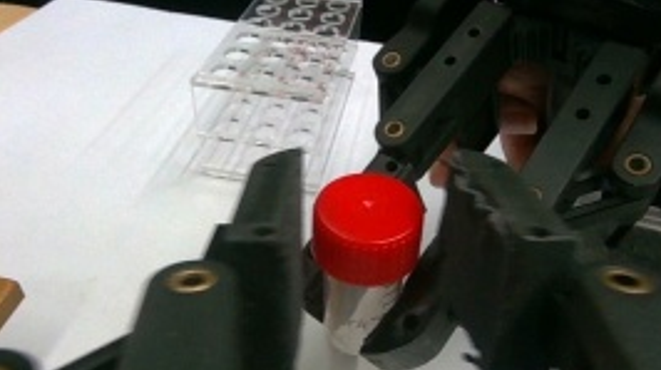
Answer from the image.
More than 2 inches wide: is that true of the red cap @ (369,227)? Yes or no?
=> No.
